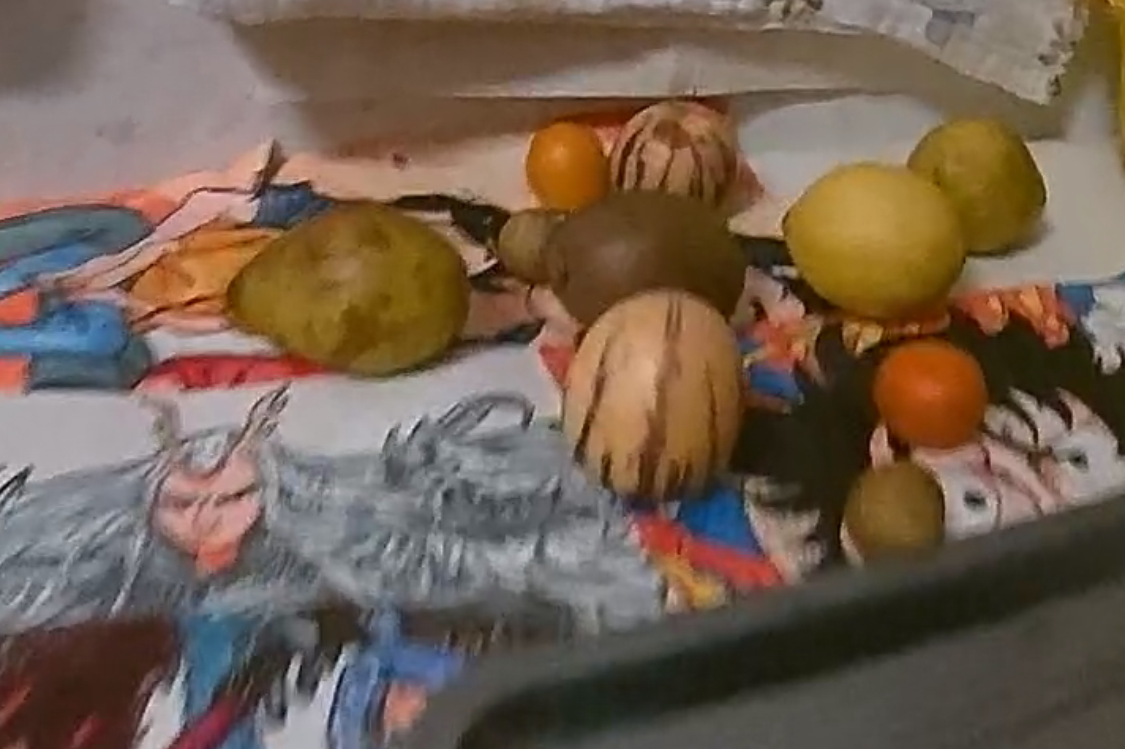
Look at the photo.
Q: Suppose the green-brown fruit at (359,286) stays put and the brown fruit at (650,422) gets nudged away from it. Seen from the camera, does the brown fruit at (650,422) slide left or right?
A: Right.
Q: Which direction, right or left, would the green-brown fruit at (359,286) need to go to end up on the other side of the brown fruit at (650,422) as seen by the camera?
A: Right.
